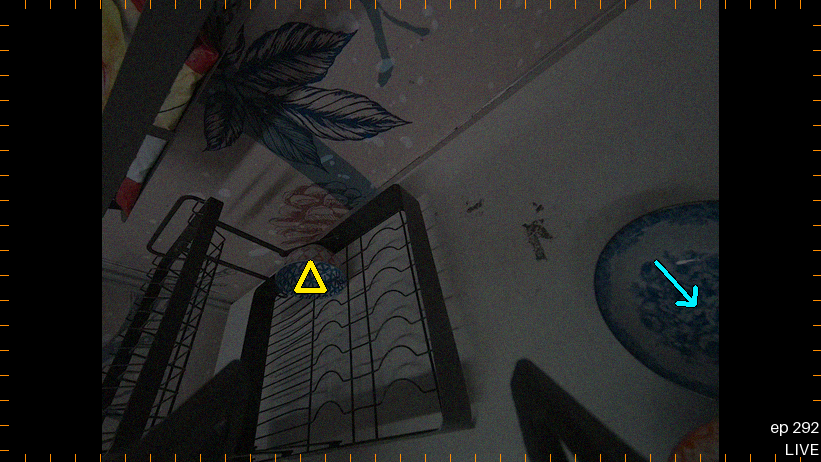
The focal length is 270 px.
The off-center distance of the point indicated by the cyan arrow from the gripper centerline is 23.5 cm right.
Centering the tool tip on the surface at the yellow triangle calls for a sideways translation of 11.4 cm left.
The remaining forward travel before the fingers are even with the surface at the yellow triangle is 30.5 cm.
